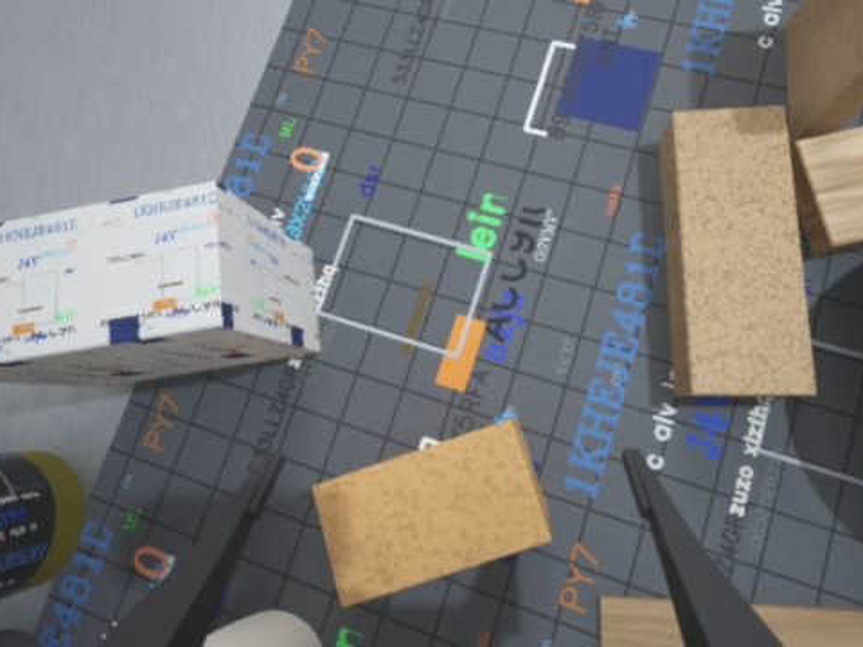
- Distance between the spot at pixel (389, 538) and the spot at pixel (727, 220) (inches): 7.2
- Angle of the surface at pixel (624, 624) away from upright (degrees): 90
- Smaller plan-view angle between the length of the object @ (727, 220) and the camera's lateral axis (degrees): 89
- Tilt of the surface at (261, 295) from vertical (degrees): 0
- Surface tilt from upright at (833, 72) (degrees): 0
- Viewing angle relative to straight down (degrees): 15
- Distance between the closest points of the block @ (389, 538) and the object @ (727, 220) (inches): 2.7
